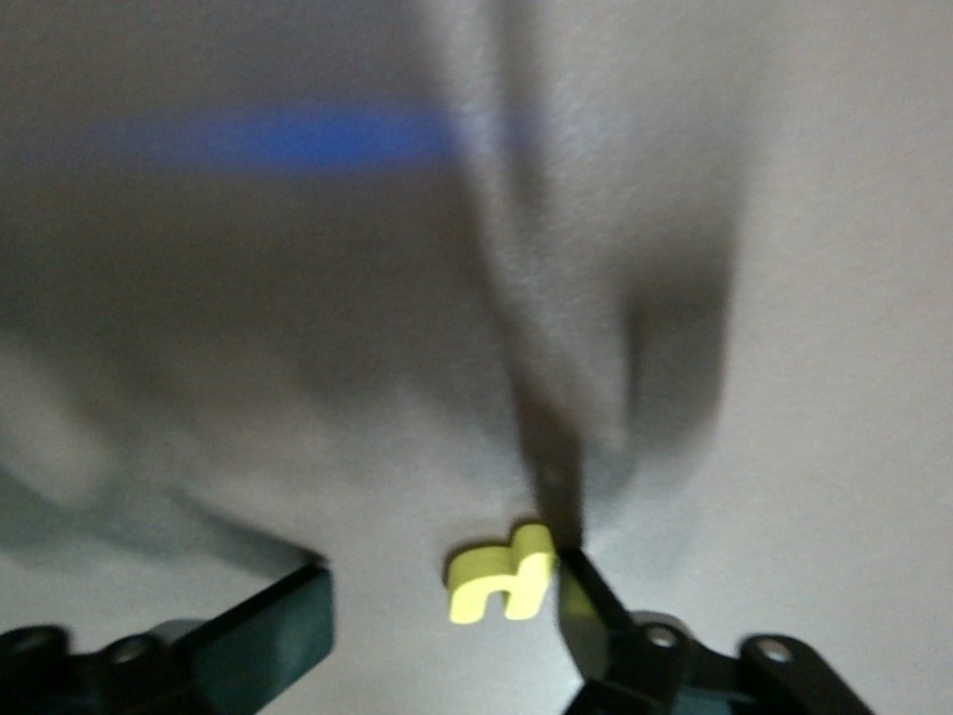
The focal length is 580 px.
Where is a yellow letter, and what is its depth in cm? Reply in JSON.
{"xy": [517, 569], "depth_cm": 13.4}
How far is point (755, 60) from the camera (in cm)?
7.1
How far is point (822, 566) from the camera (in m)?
0.17
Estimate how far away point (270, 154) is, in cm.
7.2
